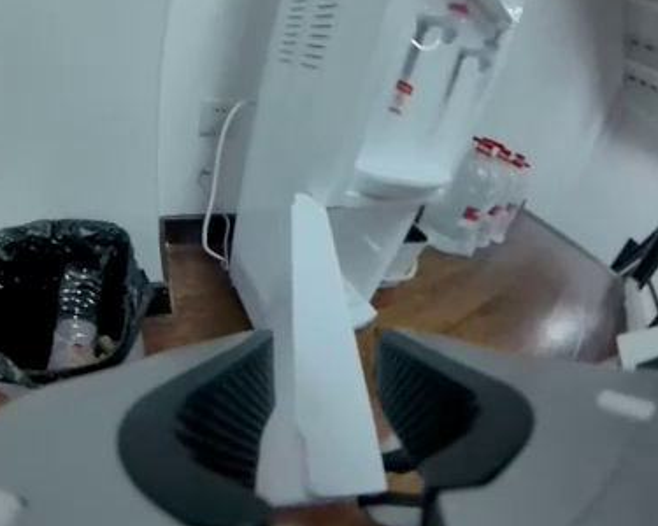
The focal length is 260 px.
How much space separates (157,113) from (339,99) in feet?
0.81

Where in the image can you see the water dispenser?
(413, 55)

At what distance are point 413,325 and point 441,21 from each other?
2.326ft

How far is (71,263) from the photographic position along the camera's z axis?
275 millimetres

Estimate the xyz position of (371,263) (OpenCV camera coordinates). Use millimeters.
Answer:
(97, 3, 615)

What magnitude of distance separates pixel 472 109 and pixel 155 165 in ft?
1.69

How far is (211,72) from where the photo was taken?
42.6 cm

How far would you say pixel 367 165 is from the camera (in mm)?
306

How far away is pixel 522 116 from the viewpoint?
1228mm

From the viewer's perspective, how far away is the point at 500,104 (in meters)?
1.05

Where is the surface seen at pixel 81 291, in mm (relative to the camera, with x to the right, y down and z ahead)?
(-338, 59, 286)

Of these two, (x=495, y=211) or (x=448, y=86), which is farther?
(x=495, y=211)

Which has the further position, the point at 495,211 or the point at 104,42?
the point at 495,211

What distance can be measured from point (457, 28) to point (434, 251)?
3.140 ft

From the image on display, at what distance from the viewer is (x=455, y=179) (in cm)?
98.9

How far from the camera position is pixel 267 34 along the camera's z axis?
1.365ft

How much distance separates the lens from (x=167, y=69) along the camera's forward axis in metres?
0.38

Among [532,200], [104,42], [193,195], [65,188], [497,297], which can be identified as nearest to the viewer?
[104,42]
